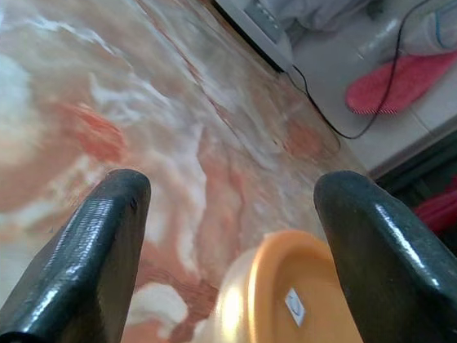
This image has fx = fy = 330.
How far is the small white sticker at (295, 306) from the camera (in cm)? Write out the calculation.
True size ≈ 1.2 cm
Edge pixels: (288, 292), (303, 321)
Size in pixels = √((303 - 288)² + (321 - 292)²) = 33 px
Depth = focal length × true size / size in pixels = 330 × 1.2 / 33 = 12.0 cm
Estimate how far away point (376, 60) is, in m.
0.782
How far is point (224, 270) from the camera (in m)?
0.190
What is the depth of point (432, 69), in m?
0.703
